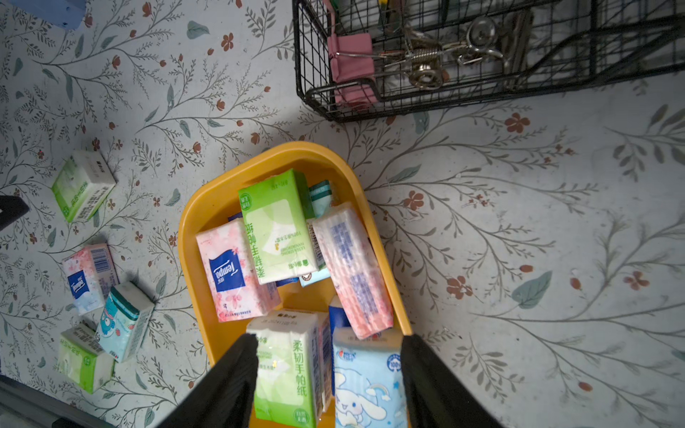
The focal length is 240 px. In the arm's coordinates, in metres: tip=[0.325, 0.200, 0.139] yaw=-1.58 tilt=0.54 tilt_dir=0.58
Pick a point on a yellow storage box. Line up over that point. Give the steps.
Yellow storage box: pixel (193, 225)
Spot straight below the gripper: (362, 294)
Error right in the image ≈ -0.153 m
Error up in the image ≈ 0.034 m
Image right, in the arm's axes = (cos(yaw), sin(yaw)) = (cos(-1.58), sin(-1.58)) = (-0.009, -1.000)
Image up, in the arm's axes = (-sin(yaw), cos(yaw)) = (1.000, -0.009)
Move = error right × image right + error up × image up = -0.153 × (-0.009, -1.000) + 0.034 × (1.000, -0.009) = (0.035, 0.153) m
New position = tip + move = (0.325, 0.200) + (0.035, 0.153) = (0.360, 0.353) m
Length of the move = √(0.035² + 0.153²) = 0.157 m
Lined up before the move (within 0.02 m)? 0.157 ≥ 0.02, so no
